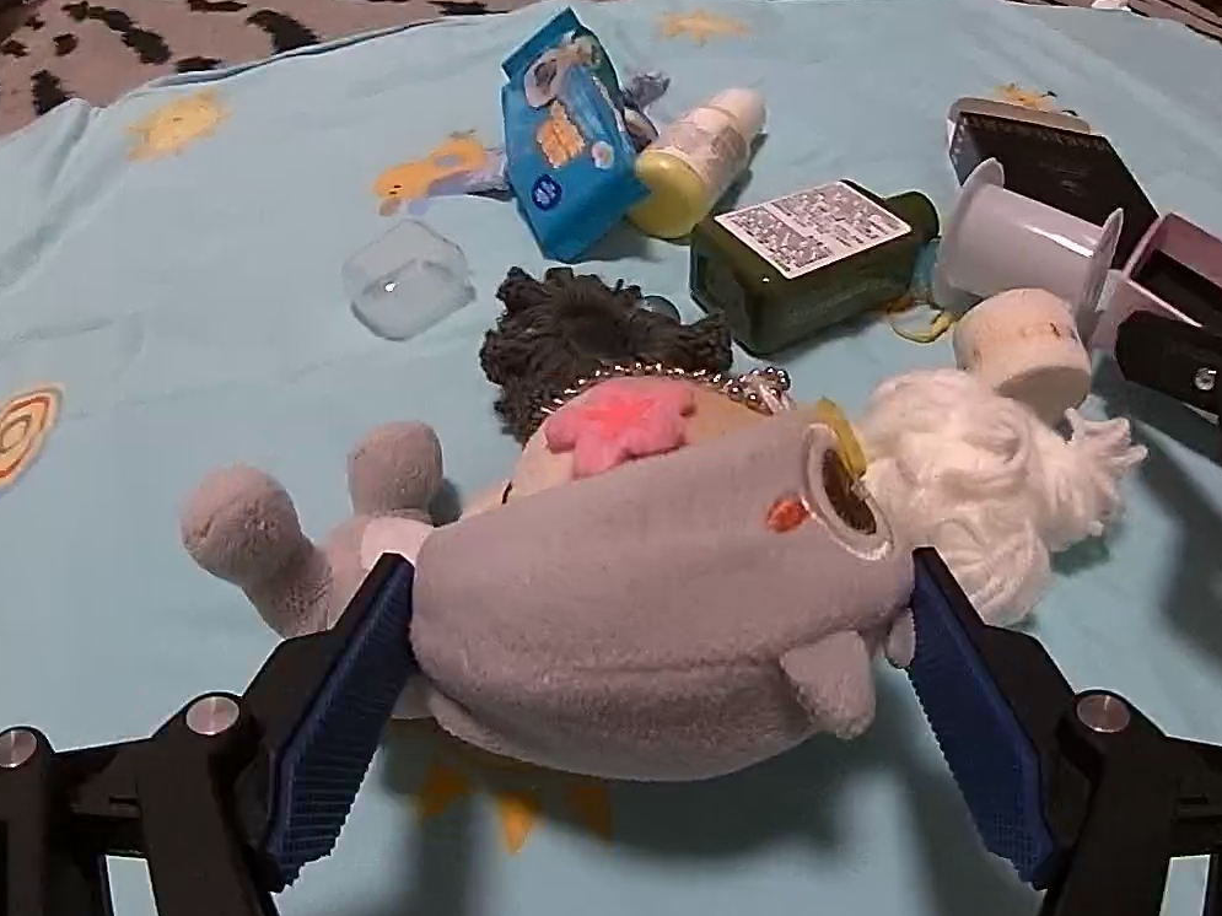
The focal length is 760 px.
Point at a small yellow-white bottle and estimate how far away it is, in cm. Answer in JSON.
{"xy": [704, 149], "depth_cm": 25.1}
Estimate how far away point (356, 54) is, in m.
0.382
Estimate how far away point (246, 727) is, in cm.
6.8
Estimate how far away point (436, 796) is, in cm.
12.5
